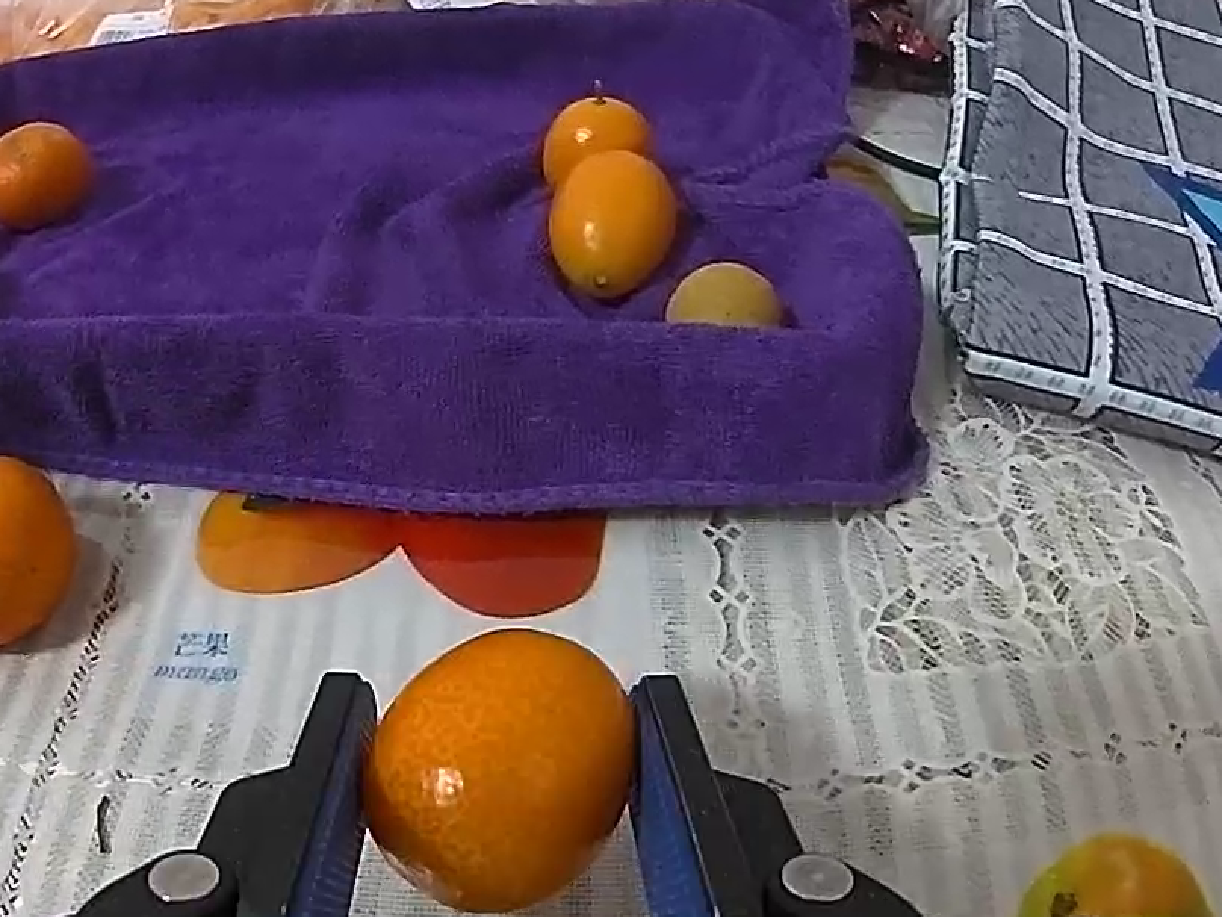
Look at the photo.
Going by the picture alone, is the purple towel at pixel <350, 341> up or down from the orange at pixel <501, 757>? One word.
up
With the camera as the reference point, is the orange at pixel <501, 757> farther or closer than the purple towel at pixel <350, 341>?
closer
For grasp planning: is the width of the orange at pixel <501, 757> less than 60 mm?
yep
